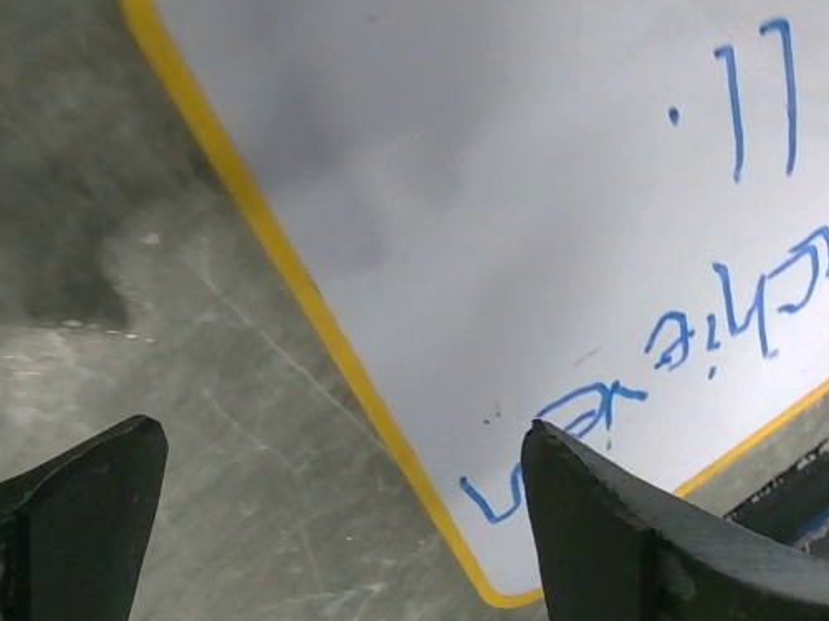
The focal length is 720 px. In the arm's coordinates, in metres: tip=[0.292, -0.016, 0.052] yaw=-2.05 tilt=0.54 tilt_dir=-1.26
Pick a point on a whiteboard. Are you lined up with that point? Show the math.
Whiteboard: pixel (621, 176)
Going straight down, the gripper lands at: (277, 333)
Offset right in the picture ≈ 0.103 m
Offset up in the picture ≈ 0.032 m
Picture right, in the arm's axes = (cos(yaw), sin(yaw)) = (cos(-2.05), sin(-2.05)) = (-0.461, -0.887)
Picture up, in the arm's axes = (-sin(yaw), cos(yaw)) = (0.887, -0.461)
Move = offset right · picture right + offset up · picture up = 0.103 · (-0.461, -0.887) + 0.032 · (0.887, -0.461) = (-0.019, -0.106) m
Target = tip + move = (0.292, -0.016) + (-0.019, -0.106) = (0.273, -0.122) m
Length of the move = √((-0.019)² + (-0.106)²) = 0.108 m
Lined up (within 0.02 m)? 0.108 ≥ 0.02, so no
